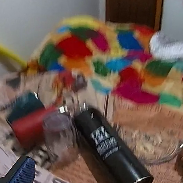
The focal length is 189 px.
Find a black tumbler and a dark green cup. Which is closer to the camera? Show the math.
Black tumbler: pixel (110, 151), depth ≈ 30.4 cm
Dark green cup: pixel (26, 104), depth ≈ 40.0 cm
Compare the depths: 30.4 < 40.0
Answer: black tumbler
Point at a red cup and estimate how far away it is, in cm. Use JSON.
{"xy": [31, 128], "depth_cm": 36.3}
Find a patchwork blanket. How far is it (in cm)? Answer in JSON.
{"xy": [133, 69], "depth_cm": 76.9}
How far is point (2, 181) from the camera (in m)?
0.080
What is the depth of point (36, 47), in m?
1.718
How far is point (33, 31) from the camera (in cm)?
160.8
